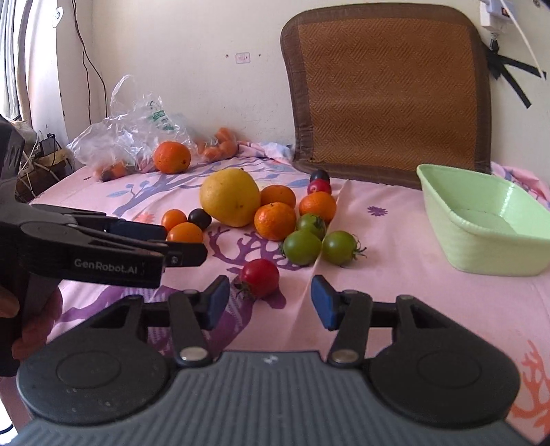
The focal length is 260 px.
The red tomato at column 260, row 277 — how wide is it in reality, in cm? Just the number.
3.0
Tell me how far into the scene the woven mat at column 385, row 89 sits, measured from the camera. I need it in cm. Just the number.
37.0
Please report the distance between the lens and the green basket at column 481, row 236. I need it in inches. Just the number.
5.6
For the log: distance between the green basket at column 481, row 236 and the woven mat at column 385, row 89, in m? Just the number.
0.334
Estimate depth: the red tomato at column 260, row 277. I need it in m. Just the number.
0.173
